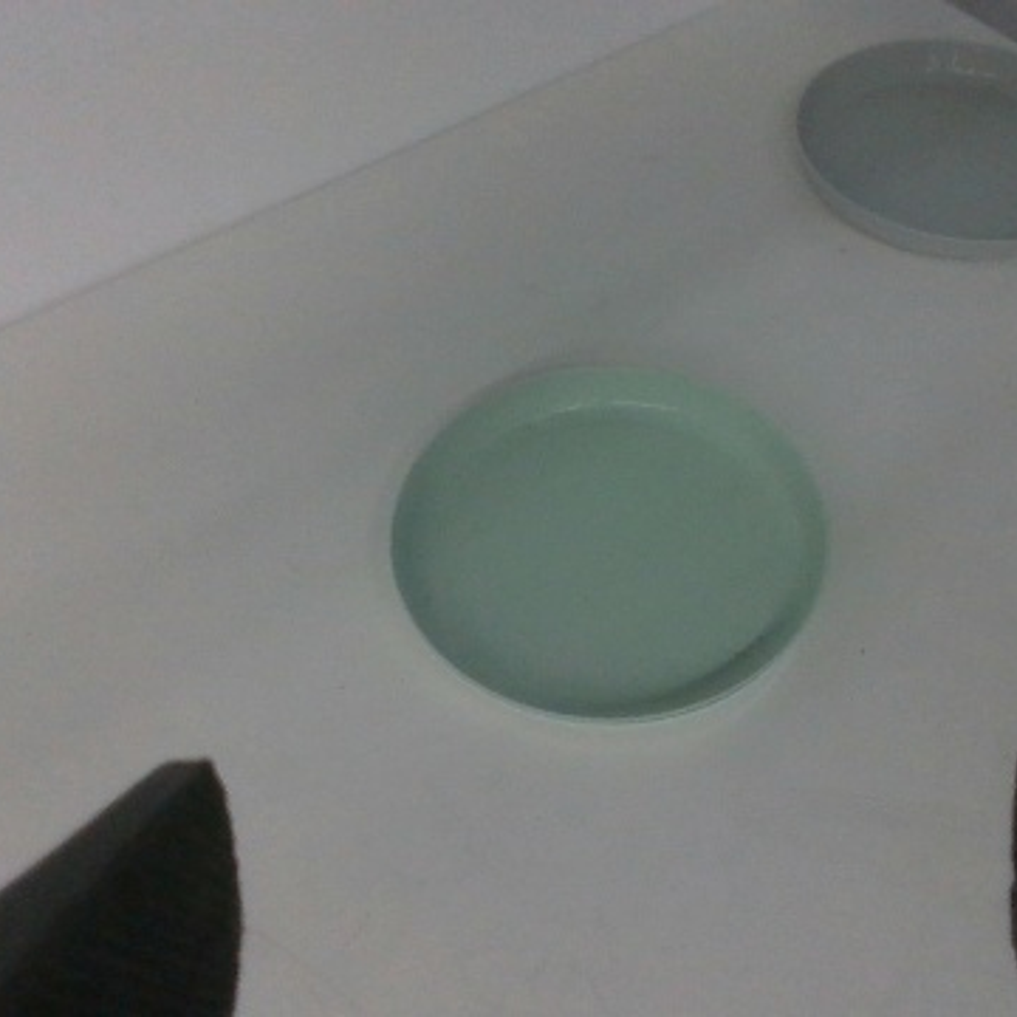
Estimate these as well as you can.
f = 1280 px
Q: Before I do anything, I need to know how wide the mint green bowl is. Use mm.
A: 188
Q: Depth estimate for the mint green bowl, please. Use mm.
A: 578
